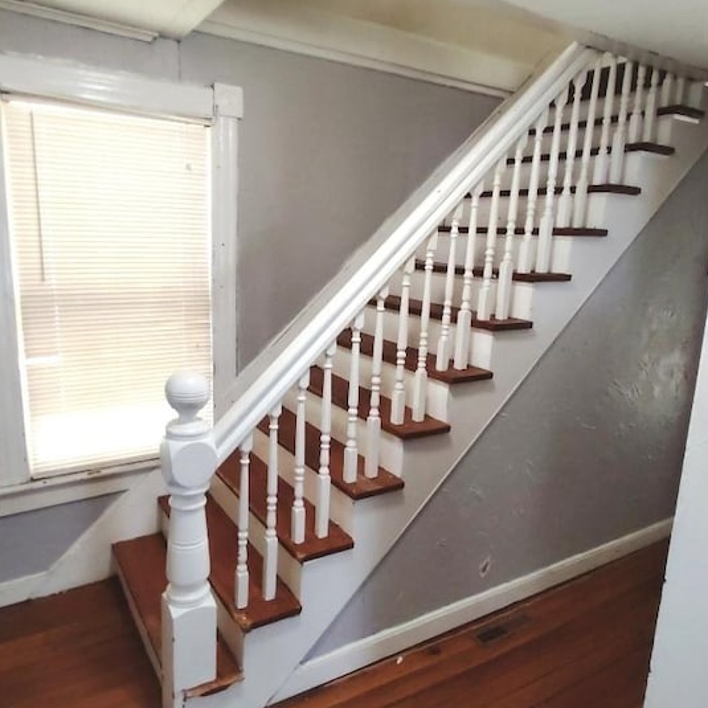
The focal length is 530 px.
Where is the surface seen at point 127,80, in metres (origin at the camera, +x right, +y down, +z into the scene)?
(-0.83, -1.00, 1.88)

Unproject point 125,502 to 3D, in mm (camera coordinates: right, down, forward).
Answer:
(-958, 618, 2159)

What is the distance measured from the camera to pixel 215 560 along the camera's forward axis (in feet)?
5.82

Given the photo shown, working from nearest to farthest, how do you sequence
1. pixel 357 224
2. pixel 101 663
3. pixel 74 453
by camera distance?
pixel 101 663, pixel 74 453, pixel 357 224

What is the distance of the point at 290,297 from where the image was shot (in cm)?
239

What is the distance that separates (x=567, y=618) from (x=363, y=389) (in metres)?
1.20

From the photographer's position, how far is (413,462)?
1.74m

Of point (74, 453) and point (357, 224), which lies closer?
point (74, 453)

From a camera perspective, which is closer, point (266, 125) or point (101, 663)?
point (101, 663)

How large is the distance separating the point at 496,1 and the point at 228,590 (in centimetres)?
201

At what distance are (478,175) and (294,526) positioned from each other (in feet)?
4.16

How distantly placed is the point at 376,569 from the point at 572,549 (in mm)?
1100

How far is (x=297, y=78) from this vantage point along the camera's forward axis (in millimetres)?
2235

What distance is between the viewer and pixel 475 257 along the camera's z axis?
7.53 feet

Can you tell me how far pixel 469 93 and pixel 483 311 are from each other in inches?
57.6

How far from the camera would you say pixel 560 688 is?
177 cm

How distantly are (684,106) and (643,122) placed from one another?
167 millimetres

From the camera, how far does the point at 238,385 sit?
2.33 meters

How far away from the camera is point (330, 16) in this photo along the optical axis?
2.26 metres

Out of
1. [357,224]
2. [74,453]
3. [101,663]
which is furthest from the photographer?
[357,224]

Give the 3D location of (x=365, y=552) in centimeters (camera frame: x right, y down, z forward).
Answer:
(4, 63, 168)

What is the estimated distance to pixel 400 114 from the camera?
253cm

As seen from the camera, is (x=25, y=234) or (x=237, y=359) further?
(x=237, y=359)
